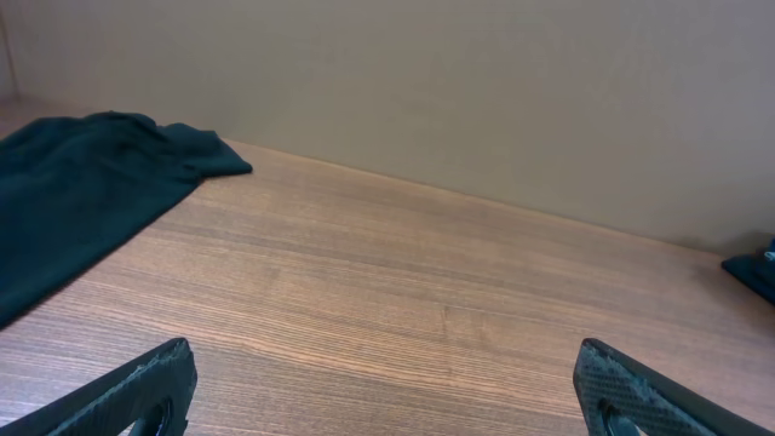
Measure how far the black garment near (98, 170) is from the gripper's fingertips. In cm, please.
~44.0 cm
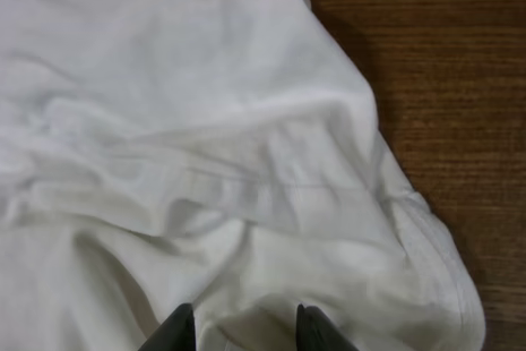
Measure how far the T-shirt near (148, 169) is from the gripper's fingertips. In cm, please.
~7.0 cm
